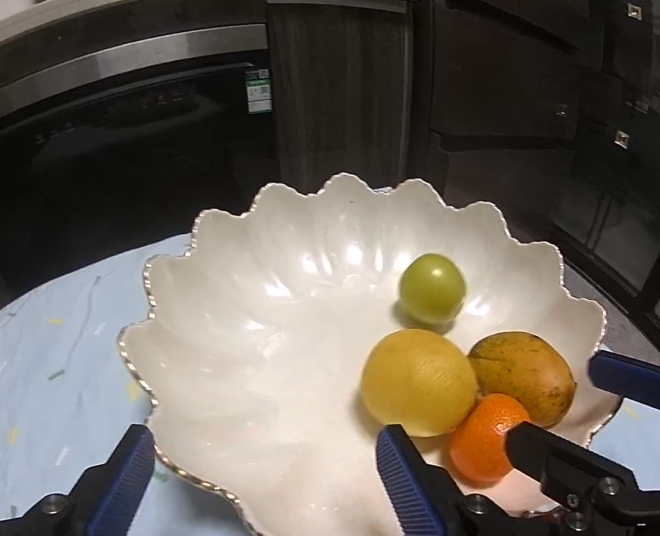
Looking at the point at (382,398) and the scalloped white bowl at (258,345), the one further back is the scalloped white bowl at (258,345).
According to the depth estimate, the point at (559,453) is 9 centimetres from the camera.
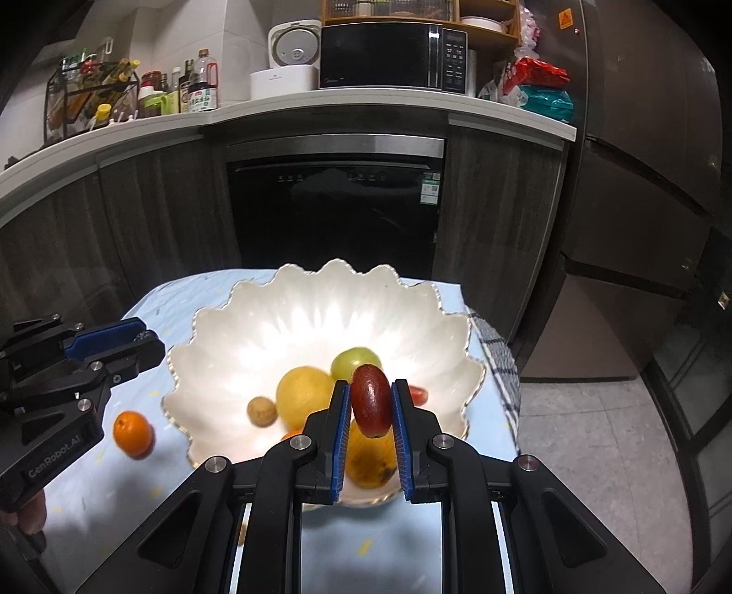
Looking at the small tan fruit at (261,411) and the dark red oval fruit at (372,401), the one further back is the small tan fruit.
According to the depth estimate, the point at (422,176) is 63 centimetres from the camera.
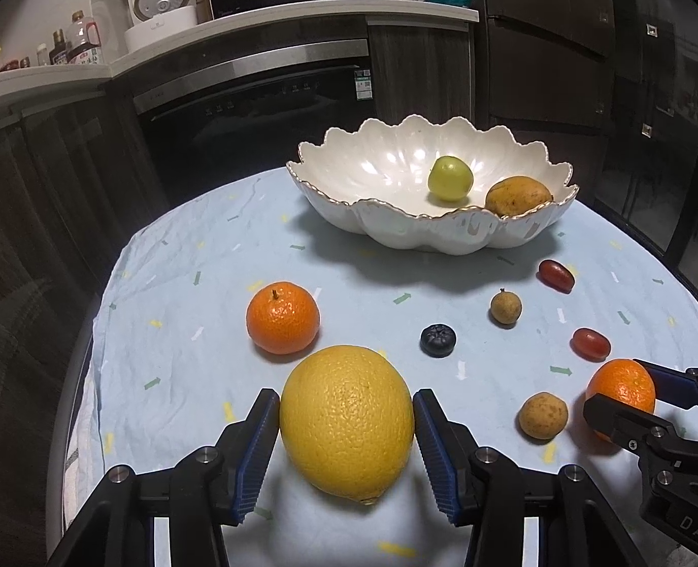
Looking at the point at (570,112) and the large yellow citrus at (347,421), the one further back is the point at (570,112).
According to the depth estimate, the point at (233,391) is 17 centimetres from the camera.
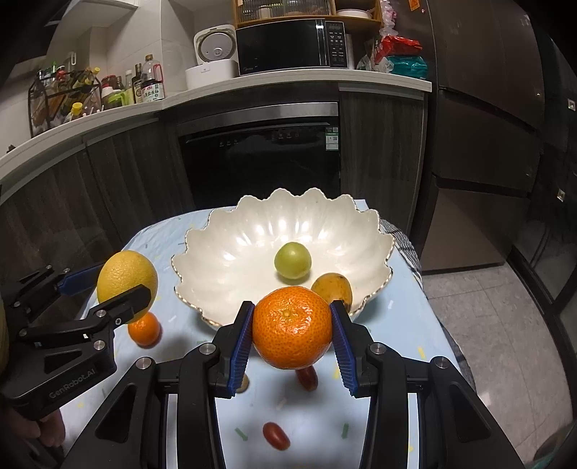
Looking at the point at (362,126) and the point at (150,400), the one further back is the point at (362,126).
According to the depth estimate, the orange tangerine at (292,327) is 10 centimetres from the camera.
